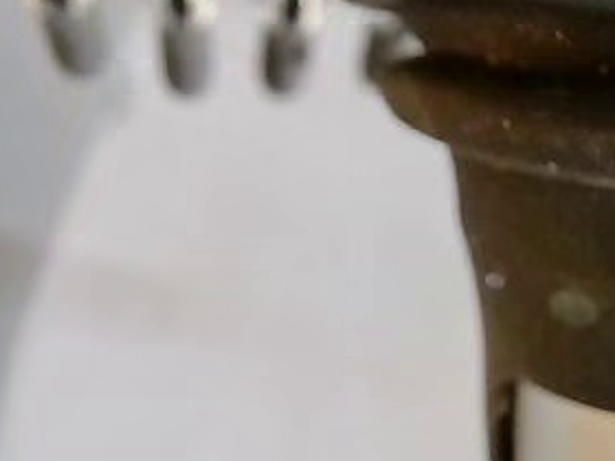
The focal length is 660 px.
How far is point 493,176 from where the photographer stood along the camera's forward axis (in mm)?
67

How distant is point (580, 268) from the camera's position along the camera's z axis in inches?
2.44

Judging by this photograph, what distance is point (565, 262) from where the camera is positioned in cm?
6.3

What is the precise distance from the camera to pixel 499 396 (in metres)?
0.078

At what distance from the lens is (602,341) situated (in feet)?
0.208

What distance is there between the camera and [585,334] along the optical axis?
0.209 feet

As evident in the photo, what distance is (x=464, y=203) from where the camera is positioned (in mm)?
76

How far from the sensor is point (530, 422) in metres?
0.074

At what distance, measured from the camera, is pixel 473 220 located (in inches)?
2.90
